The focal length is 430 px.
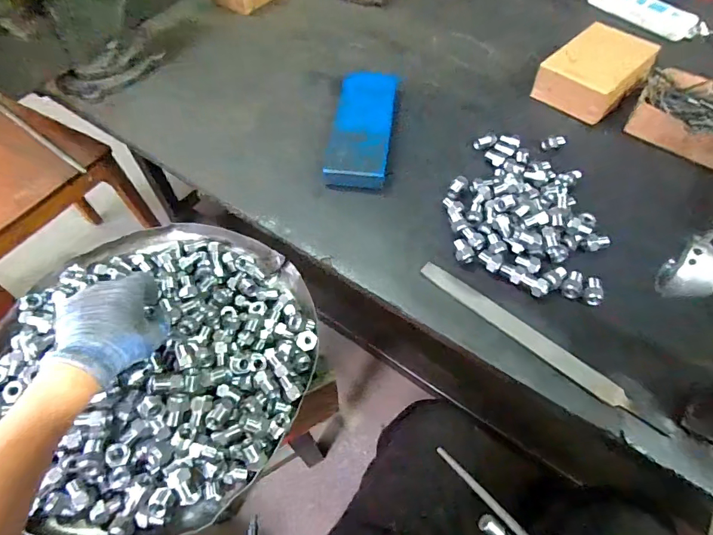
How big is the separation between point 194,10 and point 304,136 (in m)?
0.44

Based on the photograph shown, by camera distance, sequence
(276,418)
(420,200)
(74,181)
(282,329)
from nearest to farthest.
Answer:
(276,418)
(282,329)
(420,200)
(74,181)

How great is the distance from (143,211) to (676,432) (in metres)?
1.06

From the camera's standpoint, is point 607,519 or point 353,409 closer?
point 607,519

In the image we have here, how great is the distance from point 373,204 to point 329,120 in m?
0.16

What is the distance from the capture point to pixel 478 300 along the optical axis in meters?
0.52

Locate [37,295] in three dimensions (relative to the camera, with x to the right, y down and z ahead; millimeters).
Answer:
(-402, 35, 542)

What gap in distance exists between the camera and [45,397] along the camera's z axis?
34.0 centimetres

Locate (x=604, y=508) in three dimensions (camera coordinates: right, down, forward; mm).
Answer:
(325, 316, 564)

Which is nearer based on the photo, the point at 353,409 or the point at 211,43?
the point at 211,43

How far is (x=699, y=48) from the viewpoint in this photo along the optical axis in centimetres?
79.4

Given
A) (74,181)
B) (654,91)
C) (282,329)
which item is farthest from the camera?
(74,181)

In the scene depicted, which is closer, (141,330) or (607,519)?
(141,330)

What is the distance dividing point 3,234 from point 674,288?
1.01m

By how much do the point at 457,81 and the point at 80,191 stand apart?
774 mm

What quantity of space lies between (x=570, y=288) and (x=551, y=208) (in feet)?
0.38

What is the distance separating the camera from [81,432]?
1.404ft

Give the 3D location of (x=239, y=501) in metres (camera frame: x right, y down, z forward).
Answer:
(-0.258, 0.514, 0.944)

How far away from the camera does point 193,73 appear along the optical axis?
0.88 meters

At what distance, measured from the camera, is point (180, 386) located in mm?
445

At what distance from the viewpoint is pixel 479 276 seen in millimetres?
531

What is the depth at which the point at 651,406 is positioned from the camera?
0.45m

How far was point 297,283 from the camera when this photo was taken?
0.58 meters
